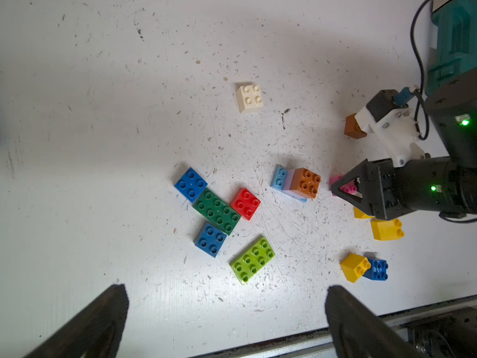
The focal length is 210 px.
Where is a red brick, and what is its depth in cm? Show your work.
Location: (244, 204)
Edge pixels: (235, 195), (255, 211)
Apparent span = sqrt((255 - 235)^2 + (211 - 195)^2) = 26 px
Real span ≈ 3.5 cm
Depth = focal length * real span / apparent span = 210 * 3.5 / 26 = 28.3 cm
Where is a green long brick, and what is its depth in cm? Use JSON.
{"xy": [217, 212], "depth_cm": 28.2}
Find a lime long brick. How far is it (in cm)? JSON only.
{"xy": [252, 258], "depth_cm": 29.3}
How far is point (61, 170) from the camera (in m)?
0.243
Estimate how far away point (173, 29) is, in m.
0.293
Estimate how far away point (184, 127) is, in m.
0.287
